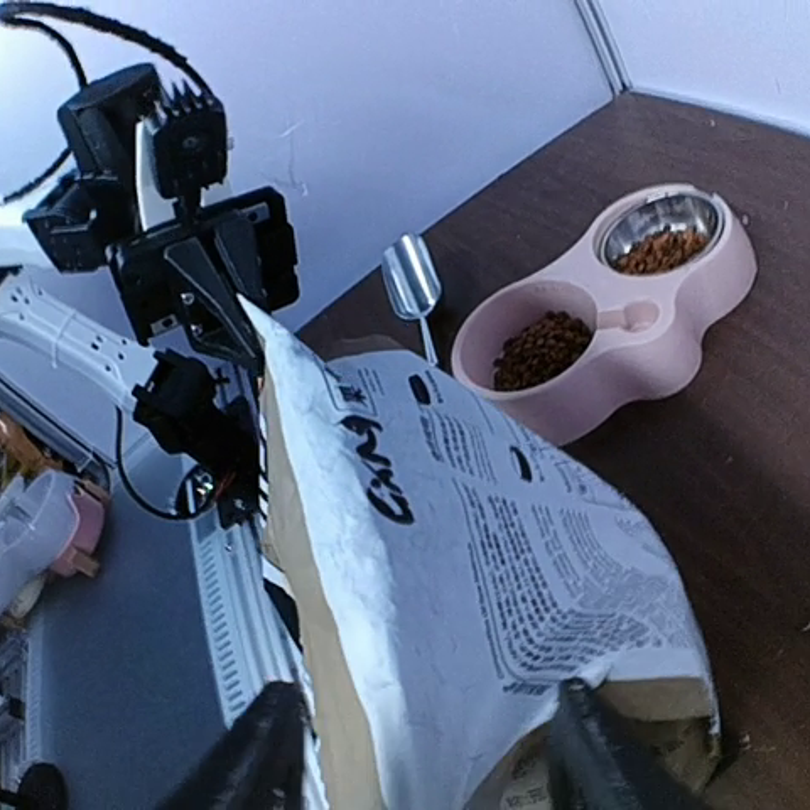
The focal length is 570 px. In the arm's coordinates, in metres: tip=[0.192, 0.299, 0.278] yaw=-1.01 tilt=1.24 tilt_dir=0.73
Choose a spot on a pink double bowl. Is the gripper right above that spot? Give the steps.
Pink double bowl: pixel (650, 321)
Going straight down, the gripper lands at: (638, 787)
Offset right in the image ≈ 0.090 m
Offset up in the image ≈ 0.313 m
Image right, in the arm's axes = (cos(yaw), sin(yaw)) = (cos(-1.01), sin(-1.01)) = (0.532, -0.847)
Image up, in the arm's axes = (-sin(yaw), cos(yaw)) = (0.847, 0.532)
Move = offset right × image right + offset up × image up = 0.090 × (0.532, -0.847) + 0.313 × (0.847, 0.532) = (0.313, 0.090) m
New position = tip + move = (0.192, 0.299) + (0.313, 0.090) = (0.505, 0.389) m
Length of the move = √(0.313² + 0.090²) = 0.326 m
Lined up (within 0.02 m)? 0.326 ≥ 0.02, so no
